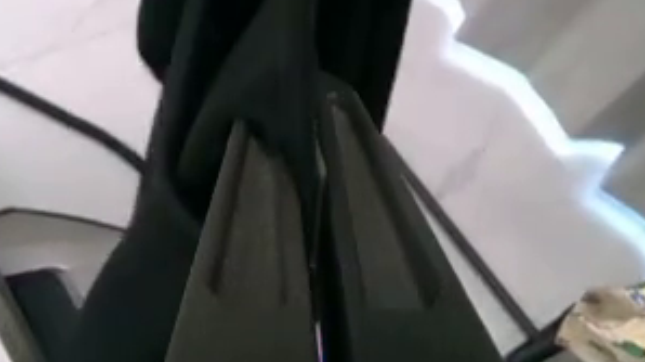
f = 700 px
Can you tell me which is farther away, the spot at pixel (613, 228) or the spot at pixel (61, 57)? The spot at pixel (613, 228).
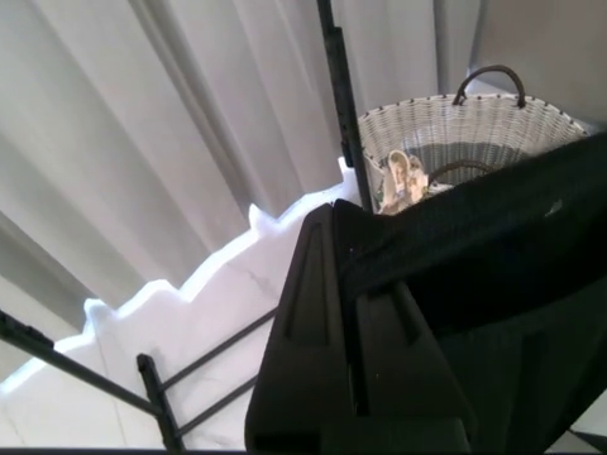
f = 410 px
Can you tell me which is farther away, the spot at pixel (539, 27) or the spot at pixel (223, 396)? The spot at pixel (539, 27).
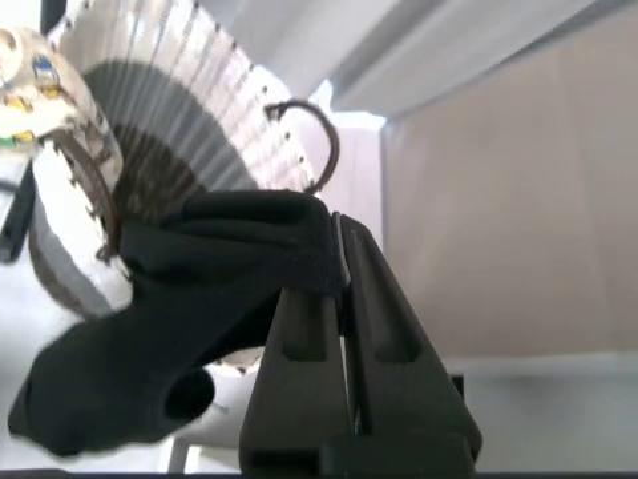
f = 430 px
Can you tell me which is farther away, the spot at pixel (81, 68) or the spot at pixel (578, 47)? The spot at pixel (578, 47).
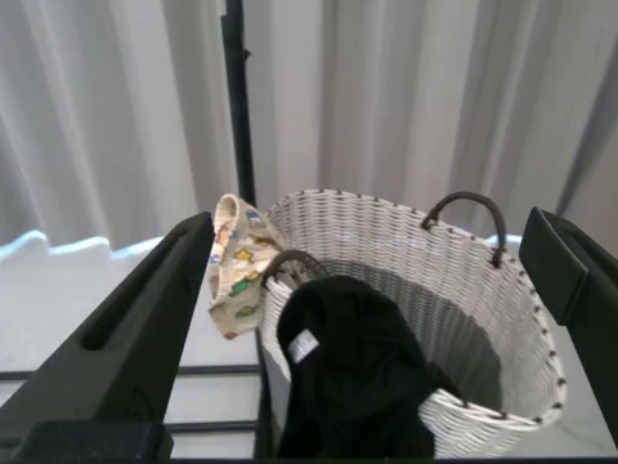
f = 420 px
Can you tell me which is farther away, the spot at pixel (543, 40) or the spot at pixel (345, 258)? The spot at pixel (543, 40).
